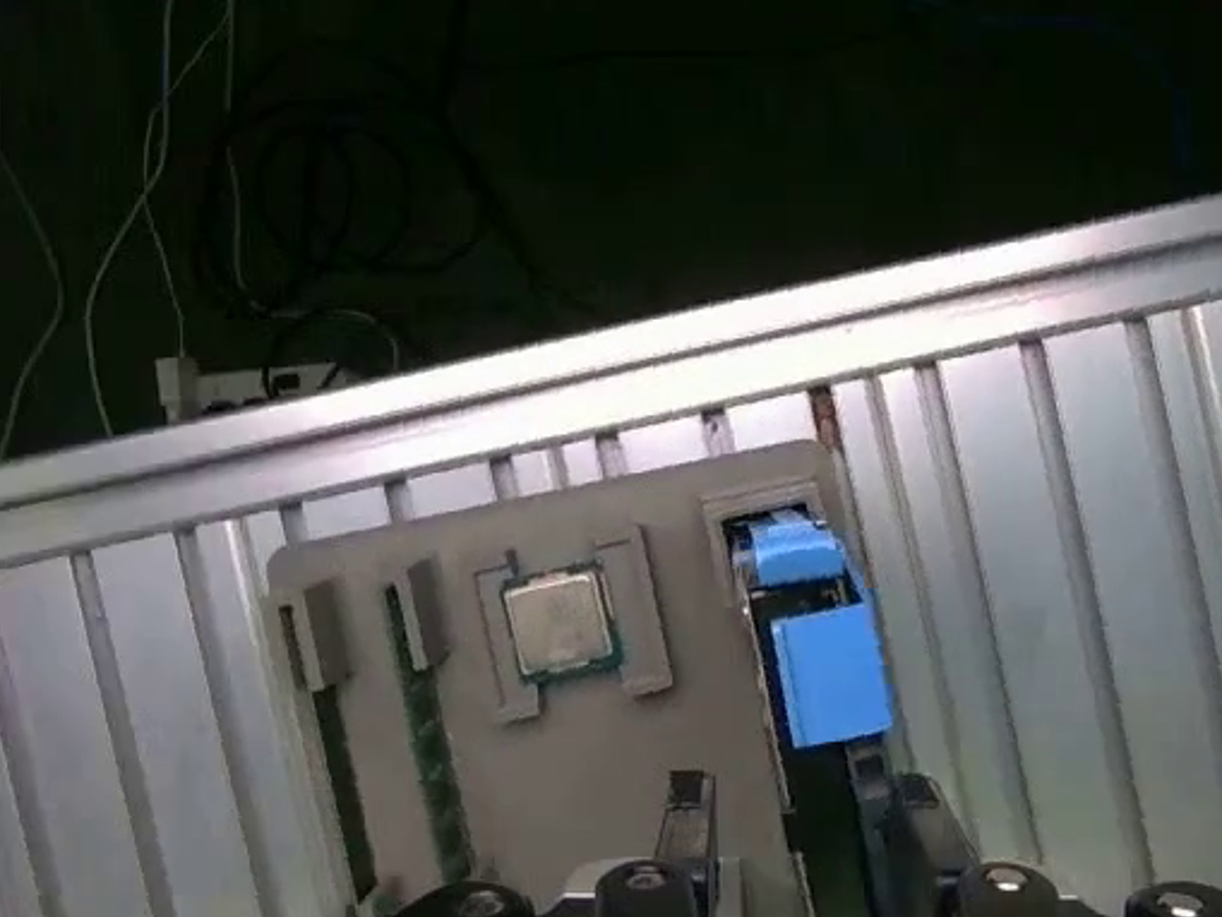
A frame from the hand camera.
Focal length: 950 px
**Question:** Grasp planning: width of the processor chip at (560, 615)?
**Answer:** Somewhere near 3.4 centimetres.

